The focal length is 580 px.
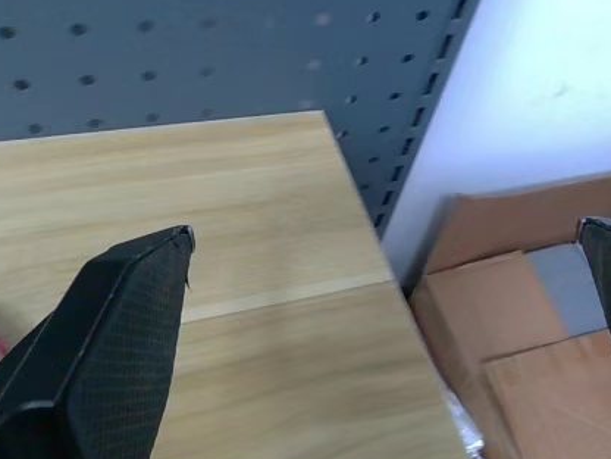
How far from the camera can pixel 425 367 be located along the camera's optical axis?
0.727 ft

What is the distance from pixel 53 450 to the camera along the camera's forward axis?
0.066 meters

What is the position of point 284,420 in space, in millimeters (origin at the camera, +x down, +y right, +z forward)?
(64, -7, 200)

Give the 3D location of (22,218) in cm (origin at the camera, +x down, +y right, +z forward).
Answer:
(-0.5, -11.4, 23.8)

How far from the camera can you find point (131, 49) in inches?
9.29

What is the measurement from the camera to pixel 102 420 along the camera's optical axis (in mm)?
71

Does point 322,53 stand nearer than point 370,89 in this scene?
Yes

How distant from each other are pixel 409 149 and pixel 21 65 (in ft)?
0.755

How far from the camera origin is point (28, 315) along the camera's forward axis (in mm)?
209

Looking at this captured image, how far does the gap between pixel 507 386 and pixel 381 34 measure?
0.503 m

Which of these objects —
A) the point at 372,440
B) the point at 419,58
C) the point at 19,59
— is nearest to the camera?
the point at 372,440

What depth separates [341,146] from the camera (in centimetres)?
33.9

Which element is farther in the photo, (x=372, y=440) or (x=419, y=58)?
(x=419, y=58)

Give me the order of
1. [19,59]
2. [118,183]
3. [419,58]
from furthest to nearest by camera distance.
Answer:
[419,58] > [118,183] > [19,59]

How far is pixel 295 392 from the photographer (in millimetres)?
207

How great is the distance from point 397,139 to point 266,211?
5.27 inches

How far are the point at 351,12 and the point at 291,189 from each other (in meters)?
0.084

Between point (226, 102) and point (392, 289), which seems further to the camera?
point (226, 102)

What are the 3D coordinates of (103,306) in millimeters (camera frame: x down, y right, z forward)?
(9, -25, 73)

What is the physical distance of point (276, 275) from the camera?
236 mm

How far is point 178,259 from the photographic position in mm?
98

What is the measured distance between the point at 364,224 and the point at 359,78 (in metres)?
0.081

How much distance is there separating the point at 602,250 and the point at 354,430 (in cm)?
12.8
